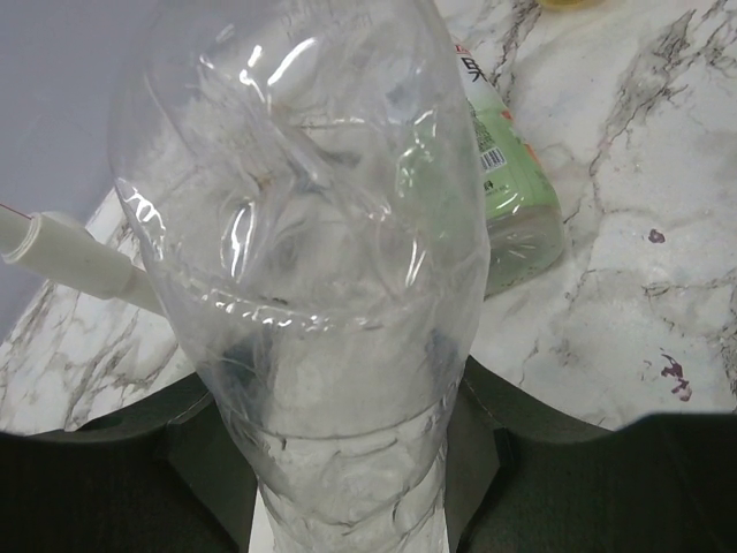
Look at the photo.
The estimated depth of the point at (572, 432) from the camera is 71 mm.
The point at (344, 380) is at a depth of 101 mm.
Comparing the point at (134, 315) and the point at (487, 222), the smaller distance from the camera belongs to the point at (487, 222).
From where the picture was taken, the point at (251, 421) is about 101 mm away.
